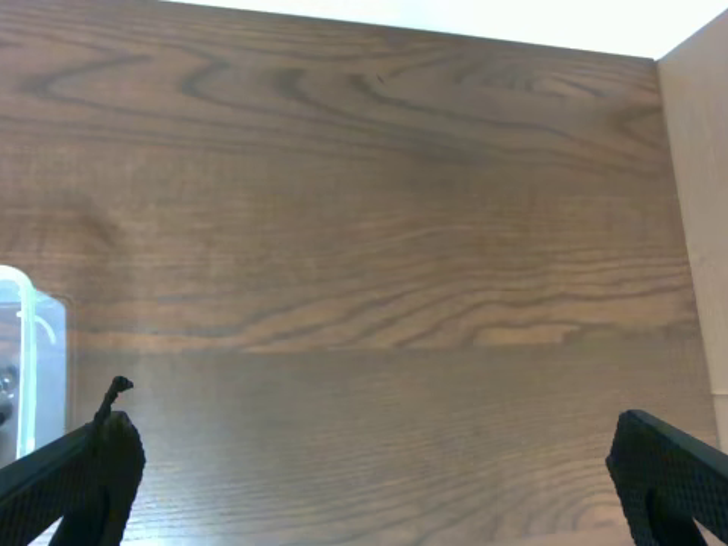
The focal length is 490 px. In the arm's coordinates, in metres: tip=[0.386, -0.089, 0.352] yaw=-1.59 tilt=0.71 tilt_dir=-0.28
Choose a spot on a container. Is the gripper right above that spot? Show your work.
Container: pixel (34, 357)
Spot straight below the gripper: (284, 408)
Gap right in the image ≈ -0.169 m
Gap up in the image ≈ 0.033 m
Image right, in the arm's axes = (cos(yaw), sin(yaw)) = (cos(-1.59), sin(-1.59)) = (-0.019, -1.000)
Image up, in the arm's axes = (-sin(yaw), cos(yaw)) = (1.000, -0.019)
Move = gap right × image right + gap up × image up = -0.169 × (-0.019, -1.000) + 0.033 × (1.000, -0.019) = (0.036, 0.168) m
Goal = tip + move = (0.386, -0.089) + (0.036, 0.168) = (0.422, 0.079) m
Length of the move = √(0.036² + 0.168²) = 0.172 m
Lined up (within 0.02 m)? 0.172 ≥ 0.02, so no
